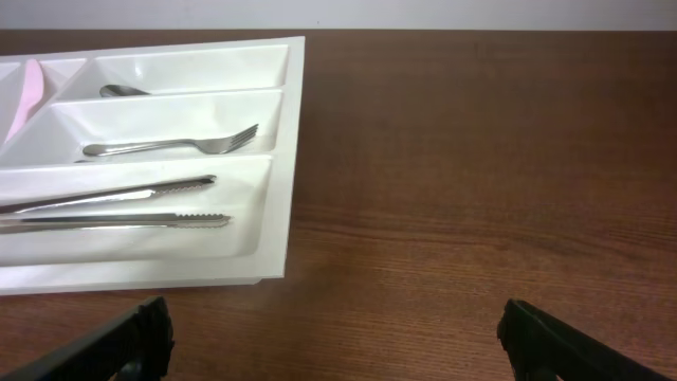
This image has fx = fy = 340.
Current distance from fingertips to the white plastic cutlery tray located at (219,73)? 16.3 in
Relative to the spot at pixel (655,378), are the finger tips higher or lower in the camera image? higher
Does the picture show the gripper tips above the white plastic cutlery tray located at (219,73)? no
